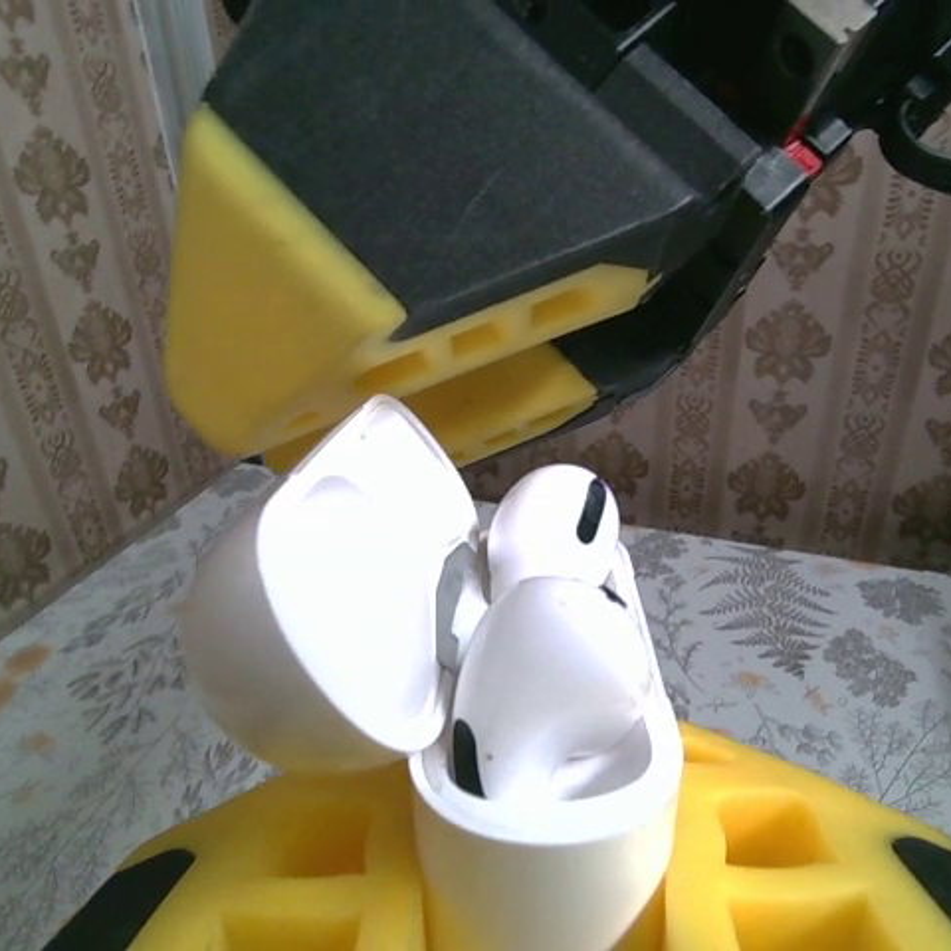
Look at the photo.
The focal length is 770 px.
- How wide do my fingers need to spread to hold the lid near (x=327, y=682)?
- 2.0 centimeters
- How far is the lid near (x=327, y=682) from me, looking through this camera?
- 4.9 centimeters
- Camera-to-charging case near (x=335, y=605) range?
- 5.4 centimeters
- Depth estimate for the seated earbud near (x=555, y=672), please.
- 5.7 centimeters
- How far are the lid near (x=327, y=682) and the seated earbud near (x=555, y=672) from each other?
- 1.7 centimeters
